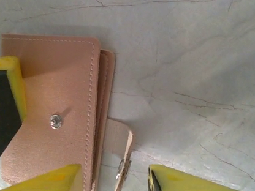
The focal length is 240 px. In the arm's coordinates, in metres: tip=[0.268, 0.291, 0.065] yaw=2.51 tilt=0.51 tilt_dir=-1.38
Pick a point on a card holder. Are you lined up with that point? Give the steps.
Card holder: pixel (62, 91)
Spot straight below the gripper: (147, 136)
Offset right in the image ≈ -0.052 m
Offset up in the image ≈ 0.025 m
Image right, in the arm's axes = (cos(yaw), sin(yaw)) = (cos(2.51), sin(2.51)) = (-0.807, 0.590)
Image up, in the arm's axes = (-sin(yaw), cos(yaw)) = (-0.590, -0.807)
Move = offset right × image right + offset up × image up = -0.052 × (-0.807, 0.590) + 0.025 × (-0.590, -0.807) = (0.027, -0.051) m
New position = tip + move = (0.268, 0.291) + (0.027, -0.051) = (0.295, 0.240) m
Length of the move = √(0.027² + (-0.051)²) = 0.058 m
Lined up (within 0.02 m)? 0.058 ≥ 0.02, so no
